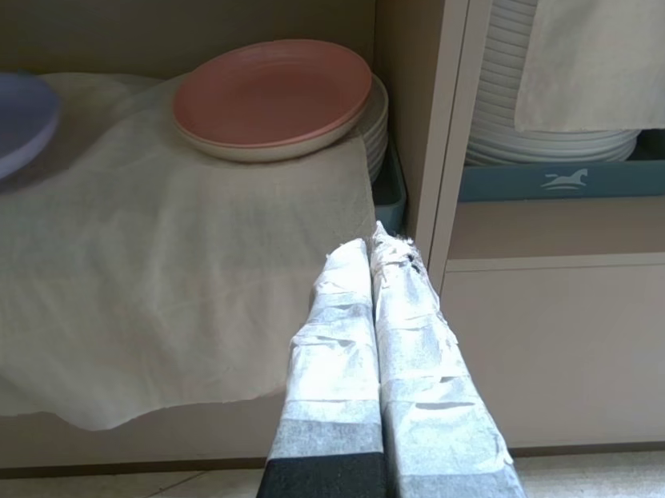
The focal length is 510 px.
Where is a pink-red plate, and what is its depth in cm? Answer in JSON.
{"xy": [273, 95], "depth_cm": 52.5}
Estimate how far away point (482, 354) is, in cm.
55.0
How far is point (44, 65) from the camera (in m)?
0.66
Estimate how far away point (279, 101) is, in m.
0.51
